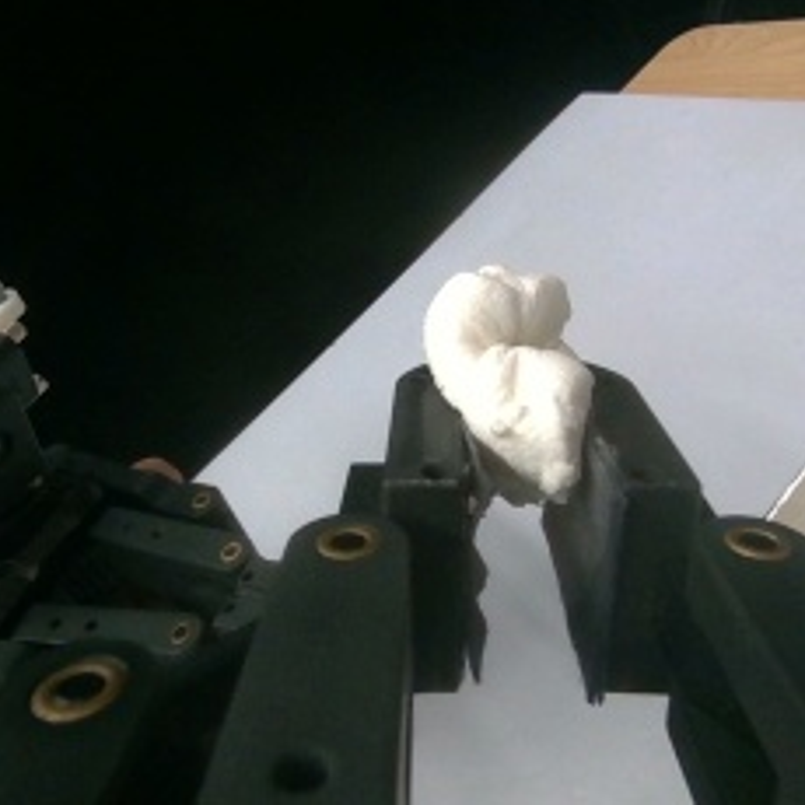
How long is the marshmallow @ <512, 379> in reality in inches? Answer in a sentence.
Physically, the marshmallow @ <512, 379> is about 1.2 inches in length.
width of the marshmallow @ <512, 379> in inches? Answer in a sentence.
The marshmallow @ <512, 379> measures 0.6 inches across.
